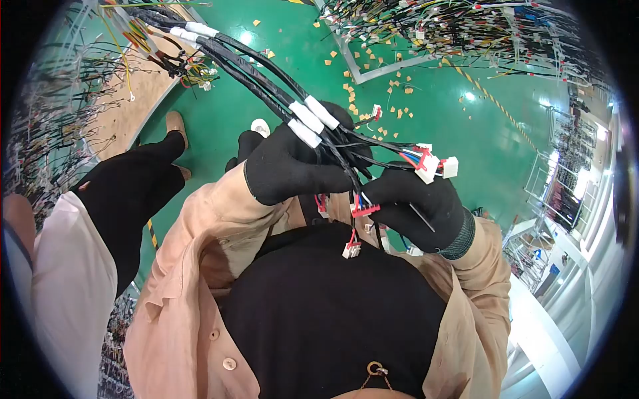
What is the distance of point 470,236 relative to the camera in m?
0.15

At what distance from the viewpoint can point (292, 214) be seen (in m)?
0.29

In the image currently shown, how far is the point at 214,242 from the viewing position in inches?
7.80

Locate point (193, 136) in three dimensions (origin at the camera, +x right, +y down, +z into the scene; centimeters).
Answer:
(-69.3, -34.1, 95.3)

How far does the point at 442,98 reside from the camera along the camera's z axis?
4.304 feet

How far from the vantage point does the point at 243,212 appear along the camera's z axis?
181mm

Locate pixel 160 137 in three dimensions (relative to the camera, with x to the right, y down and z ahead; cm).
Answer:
(-90.2, -34.3, 88.3)

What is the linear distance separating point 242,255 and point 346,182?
14.8 cm

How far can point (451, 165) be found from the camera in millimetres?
140

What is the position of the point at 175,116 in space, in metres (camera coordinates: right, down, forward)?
(-0.805, -0.457, 0.886)

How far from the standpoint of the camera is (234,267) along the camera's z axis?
211 mm

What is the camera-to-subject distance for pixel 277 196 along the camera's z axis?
0.17 metres

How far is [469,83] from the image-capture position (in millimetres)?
1309

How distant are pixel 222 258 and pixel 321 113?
180 mm
